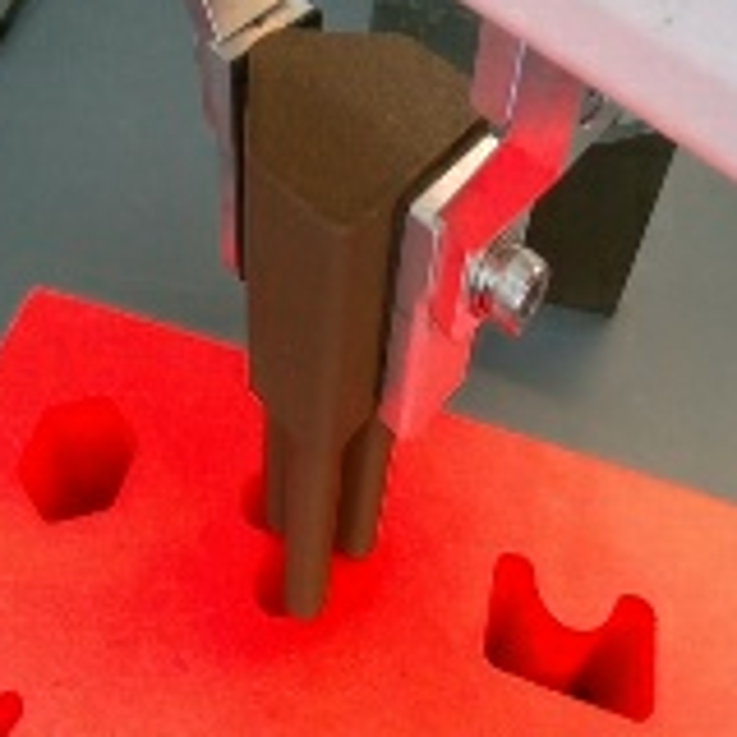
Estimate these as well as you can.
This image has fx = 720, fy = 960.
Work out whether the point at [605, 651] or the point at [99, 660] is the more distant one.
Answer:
point at [605, 651]
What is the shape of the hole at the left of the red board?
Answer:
The hole is hexagonal.
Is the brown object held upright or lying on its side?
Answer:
Held upright.
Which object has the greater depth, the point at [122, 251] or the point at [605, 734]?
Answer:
point at [122, 251]
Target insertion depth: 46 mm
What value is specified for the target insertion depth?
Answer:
46 mm.
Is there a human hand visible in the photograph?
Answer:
No, there is not.
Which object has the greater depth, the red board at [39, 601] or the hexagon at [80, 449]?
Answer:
hexagon
